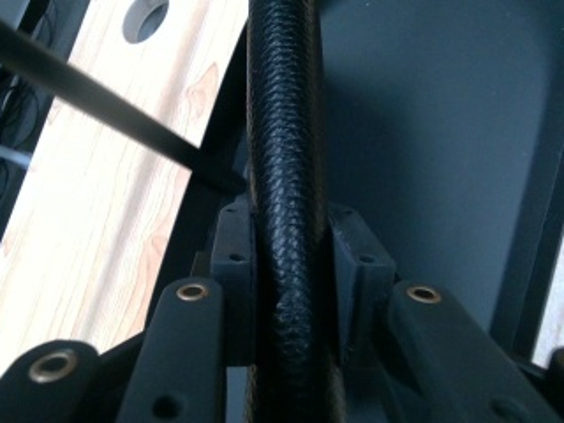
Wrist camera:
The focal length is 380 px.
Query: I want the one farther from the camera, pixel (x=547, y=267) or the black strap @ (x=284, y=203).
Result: Pixel (x=547, y=267).
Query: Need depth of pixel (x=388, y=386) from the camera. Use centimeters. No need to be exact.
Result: 8cm.
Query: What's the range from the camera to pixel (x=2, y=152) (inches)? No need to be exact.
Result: 49in.
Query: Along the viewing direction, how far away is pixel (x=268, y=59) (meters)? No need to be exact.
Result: 0.11m.
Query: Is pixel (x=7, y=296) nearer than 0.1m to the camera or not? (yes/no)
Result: No.
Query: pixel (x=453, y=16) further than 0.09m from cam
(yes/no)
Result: Yes.
